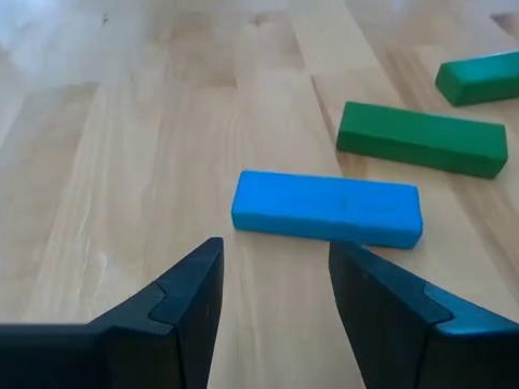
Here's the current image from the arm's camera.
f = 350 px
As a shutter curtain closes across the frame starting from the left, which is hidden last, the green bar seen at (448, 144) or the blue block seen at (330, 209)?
the green bar
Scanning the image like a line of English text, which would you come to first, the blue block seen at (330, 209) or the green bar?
the blue block
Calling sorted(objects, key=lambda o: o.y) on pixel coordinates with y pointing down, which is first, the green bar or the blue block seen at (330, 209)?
the green bar
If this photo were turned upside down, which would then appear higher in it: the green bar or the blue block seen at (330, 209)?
the blue block
